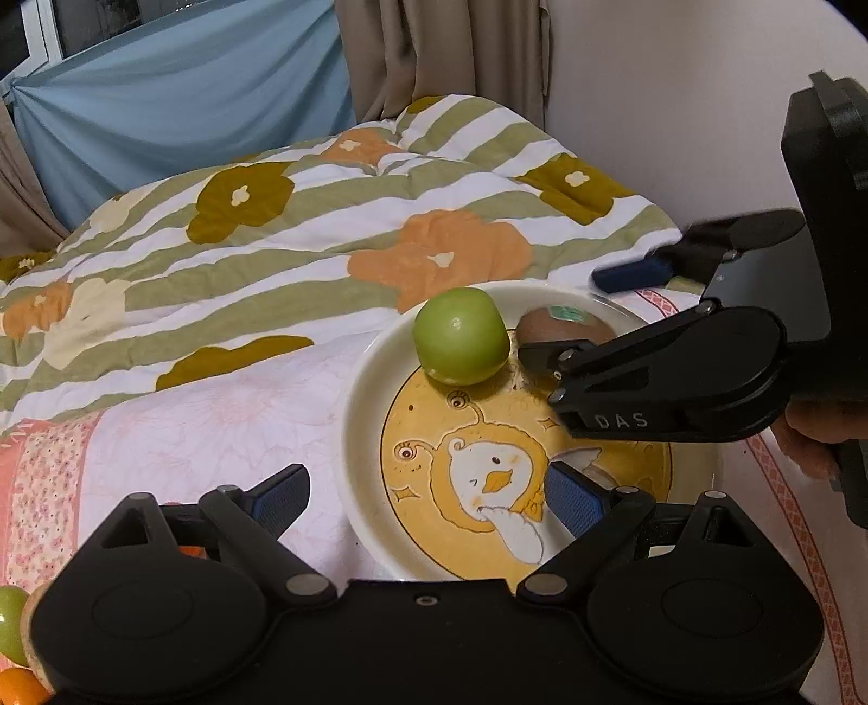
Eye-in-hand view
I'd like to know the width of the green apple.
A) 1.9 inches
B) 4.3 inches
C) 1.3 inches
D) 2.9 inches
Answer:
A
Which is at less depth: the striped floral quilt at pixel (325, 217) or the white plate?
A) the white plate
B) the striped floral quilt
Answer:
A
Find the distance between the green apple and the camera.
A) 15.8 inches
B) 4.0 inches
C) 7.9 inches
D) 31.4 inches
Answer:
C
